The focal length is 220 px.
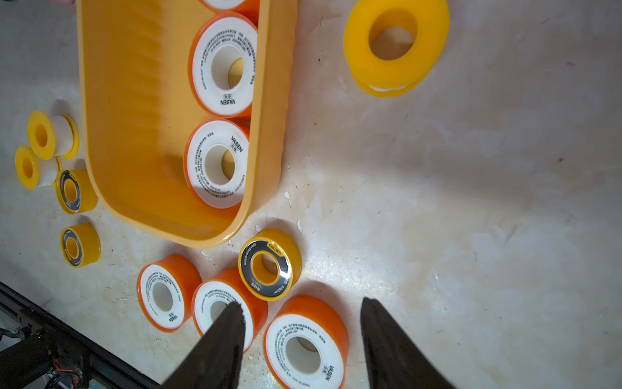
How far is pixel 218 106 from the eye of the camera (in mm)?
178

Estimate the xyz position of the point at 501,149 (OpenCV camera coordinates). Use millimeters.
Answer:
(121, -27, 144)

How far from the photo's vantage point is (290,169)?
0.192m

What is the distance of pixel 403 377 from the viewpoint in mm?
64

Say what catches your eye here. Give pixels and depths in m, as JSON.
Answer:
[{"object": "yellow-orange storage box", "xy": [131, 116], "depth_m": 0.199}, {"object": "orange spool", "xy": [305, 346], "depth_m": 0.195}]

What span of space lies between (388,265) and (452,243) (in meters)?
0.047

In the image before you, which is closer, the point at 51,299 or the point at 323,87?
the point at 323,87

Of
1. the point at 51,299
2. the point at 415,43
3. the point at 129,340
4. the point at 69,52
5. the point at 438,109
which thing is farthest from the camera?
the point at 51,299

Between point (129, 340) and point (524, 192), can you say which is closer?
point (524, 192)

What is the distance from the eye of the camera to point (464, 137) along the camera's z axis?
14.9 centimetres

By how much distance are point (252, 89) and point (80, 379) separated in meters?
0.507

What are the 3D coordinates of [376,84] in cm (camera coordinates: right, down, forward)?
(4.1, -6.4, 13.7)

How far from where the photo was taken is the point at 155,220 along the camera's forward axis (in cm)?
17.2

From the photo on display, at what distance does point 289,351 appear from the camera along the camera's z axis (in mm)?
195

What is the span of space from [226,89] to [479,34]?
18.2 centimetres

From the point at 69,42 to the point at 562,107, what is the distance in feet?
1.601

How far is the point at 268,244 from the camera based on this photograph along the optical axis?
0.190 metres

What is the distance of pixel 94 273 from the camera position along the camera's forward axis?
31.2 centimetres
